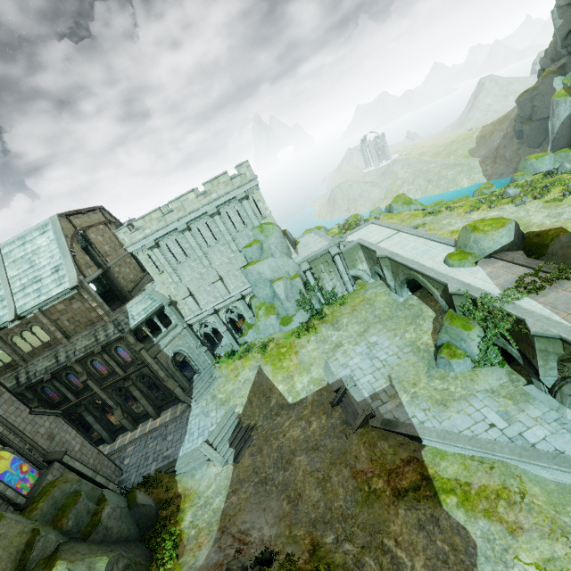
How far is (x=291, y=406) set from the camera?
2341cm

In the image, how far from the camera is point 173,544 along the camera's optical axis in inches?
666

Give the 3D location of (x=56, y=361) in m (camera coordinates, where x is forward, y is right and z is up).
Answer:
(25.73, -20.63, -6.88)

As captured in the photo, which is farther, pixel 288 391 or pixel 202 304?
pixel 202 304

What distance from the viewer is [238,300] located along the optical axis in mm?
29984

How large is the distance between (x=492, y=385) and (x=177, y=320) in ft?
86.4

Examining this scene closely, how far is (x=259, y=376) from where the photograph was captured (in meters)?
26.1

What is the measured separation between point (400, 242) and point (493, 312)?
12.6 m

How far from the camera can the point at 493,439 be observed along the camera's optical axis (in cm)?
1438

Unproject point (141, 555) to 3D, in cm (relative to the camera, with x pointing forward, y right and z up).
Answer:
(1642, -829, -1552)

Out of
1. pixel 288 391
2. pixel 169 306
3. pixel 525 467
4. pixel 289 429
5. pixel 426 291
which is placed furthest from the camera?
pixel 169 306

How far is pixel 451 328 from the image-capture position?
18.1 meters

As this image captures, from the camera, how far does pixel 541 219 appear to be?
1086 inches

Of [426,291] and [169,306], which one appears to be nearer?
[426,291]

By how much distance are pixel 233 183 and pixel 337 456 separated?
77.4 feet

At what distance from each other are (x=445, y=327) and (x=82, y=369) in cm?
3019

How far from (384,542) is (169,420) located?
2071cm

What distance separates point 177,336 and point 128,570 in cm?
1754

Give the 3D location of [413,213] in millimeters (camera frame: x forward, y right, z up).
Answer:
(43250, 19395, 10880)

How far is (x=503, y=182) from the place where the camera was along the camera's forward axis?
56750mm

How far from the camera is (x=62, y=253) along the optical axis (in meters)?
25.1

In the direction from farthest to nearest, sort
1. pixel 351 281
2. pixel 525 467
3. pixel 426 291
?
1. pixel 351 281
2. pixel 426 291
3. pixel 525 467

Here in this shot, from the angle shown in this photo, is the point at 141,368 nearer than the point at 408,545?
No
